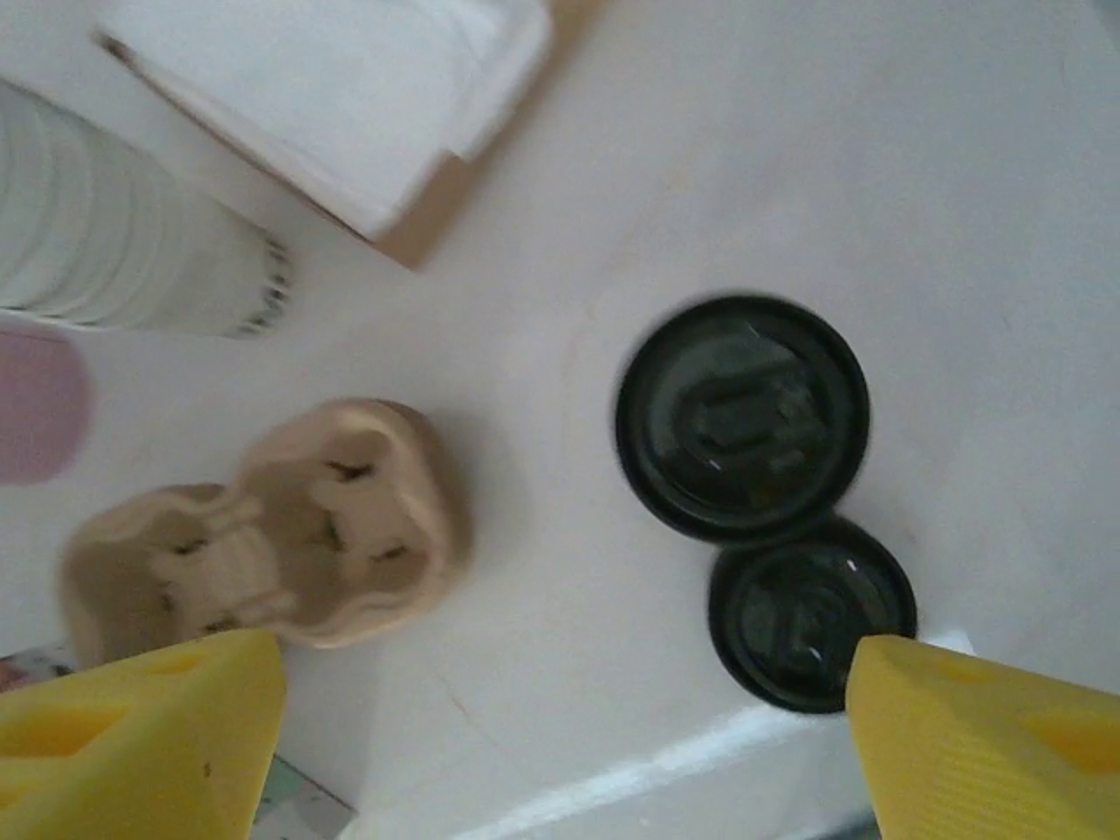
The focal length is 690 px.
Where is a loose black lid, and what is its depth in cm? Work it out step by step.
Pixel: (811, 611)
Edges: (717, 651), (909, 590)
Size in the image = √((909 − 717)² + (651 − 590)²) = 201 px
Real size ≈ 8.7 cm
Depth = focal length × real size / size in the image = 690 × 8.7 / 201 = 29.9 cm
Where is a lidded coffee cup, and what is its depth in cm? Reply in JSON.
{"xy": [742, 415], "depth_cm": 23.0}
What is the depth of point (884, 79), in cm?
33.8
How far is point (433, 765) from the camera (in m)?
0.380
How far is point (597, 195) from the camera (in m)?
0.368
